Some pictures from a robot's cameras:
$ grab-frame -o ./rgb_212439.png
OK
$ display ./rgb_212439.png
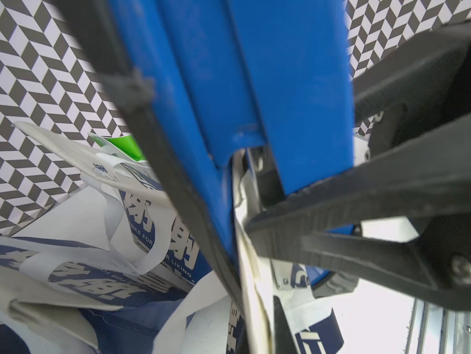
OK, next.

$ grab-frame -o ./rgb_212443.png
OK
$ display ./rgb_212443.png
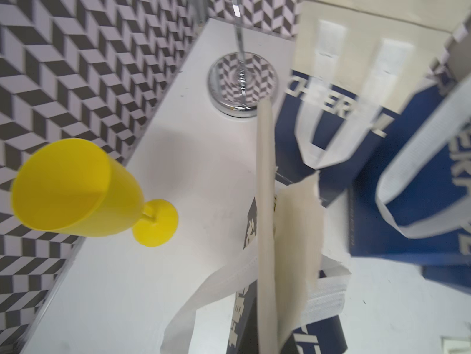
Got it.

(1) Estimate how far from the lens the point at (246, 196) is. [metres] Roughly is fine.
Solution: 0.36
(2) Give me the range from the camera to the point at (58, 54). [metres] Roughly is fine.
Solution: 0.27
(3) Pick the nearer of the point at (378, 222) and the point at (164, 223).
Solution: point at (378, 222)
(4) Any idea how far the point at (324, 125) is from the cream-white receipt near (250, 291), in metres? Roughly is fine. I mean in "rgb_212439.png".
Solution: 0.06
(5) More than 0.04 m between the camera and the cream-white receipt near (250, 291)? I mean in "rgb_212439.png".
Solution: Yep
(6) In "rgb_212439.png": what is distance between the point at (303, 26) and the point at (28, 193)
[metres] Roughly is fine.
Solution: 0.61
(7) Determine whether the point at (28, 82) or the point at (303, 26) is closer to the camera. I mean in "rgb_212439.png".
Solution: point at (303, 26)
